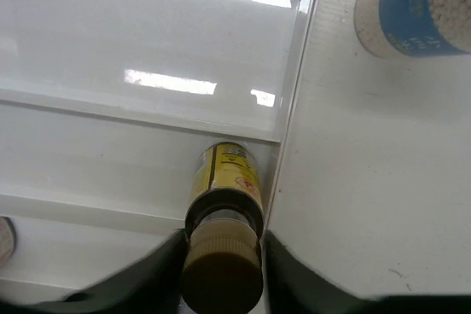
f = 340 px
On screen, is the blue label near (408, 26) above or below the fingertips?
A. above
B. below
A.

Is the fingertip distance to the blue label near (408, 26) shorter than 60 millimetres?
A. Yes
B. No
B.

